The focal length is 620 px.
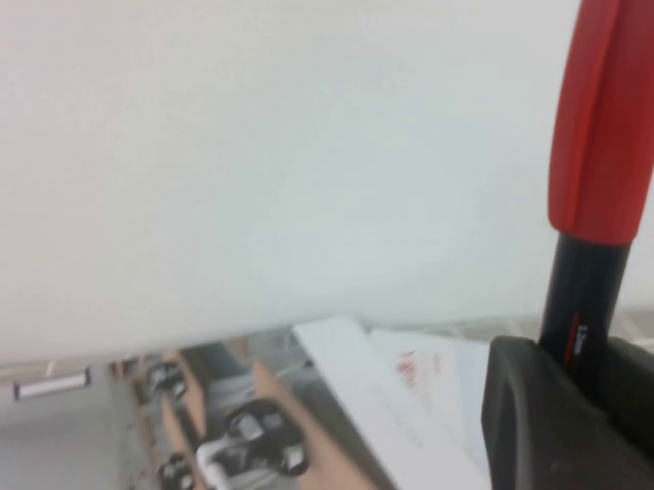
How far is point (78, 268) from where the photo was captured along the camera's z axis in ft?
1.310

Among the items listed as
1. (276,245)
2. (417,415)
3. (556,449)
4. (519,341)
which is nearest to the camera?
(556,449)

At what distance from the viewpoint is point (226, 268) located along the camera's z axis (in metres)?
0.423

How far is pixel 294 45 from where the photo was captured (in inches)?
13.74

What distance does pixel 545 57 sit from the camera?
38.6 centimetres

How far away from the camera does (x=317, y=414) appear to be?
14.55 inches

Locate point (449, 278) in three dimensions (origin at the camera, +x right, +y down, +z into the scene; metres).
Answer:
(0.098, 0.019, 0.473)

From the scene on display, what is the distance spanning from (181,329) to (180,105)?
0.542 feet

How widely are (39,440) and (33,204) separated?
0.135 meters

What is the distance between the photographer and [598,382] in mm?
108

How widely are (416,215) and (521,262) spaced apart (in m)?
0.104

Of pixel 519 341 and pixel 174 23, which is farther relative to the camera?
pixel 174 23

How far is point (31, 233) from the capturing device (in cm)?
37.9

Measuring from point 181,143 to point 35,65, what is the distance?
0.085 metres

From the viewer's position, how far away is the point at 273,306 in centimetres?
45.0

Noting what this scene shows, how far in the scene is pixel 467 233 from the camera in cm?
45.3

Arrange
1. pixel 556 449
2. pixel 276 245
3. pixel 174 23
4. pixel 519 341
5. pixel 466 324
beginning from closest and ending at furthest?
pixel 556 449 → pixel 519 341 → pixel 174 23 → pixel 276 245 → pixel 466 324

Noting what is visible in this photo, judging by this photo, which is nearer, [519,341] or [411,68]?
[519,341]

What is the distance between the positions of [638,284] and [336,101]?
1.022 ft

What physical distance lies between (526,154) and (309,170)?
0.497ft

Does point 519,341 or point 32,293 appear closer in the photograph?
point 519,341

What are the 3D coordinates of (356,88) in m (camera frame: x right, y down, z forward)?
(0.021, -0.099, 0.372)

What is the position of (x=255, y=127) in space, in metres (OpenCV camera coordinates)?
(-0.039, -0.076, 0.372)
